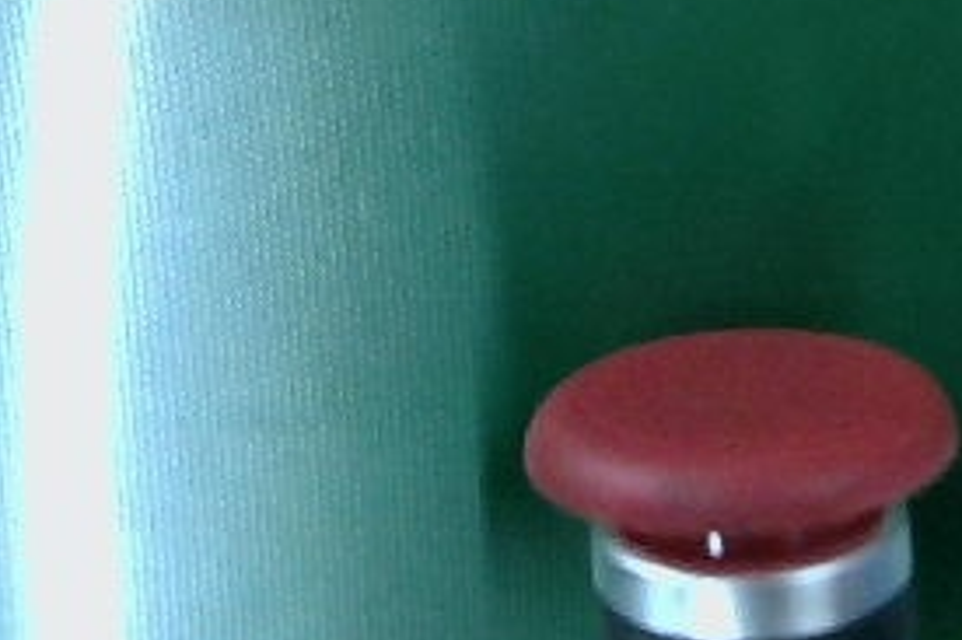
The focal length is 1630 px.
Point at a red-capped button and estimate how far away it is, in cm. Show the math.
Pixel: (753, 445)
Endpoints: (526, 447), (956, 447)
Size in pixels = 956 − 526 = 430 px
Actual size ≈ 4.2 cm
Distance = focal length × actual size ÷ size in pixels = 1630 × 4.2 ÷ 430 = 15.9 cm
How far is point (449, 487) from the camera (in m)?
0.176
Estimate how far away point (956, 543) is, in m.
0.173
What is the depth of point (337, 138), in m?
0.171
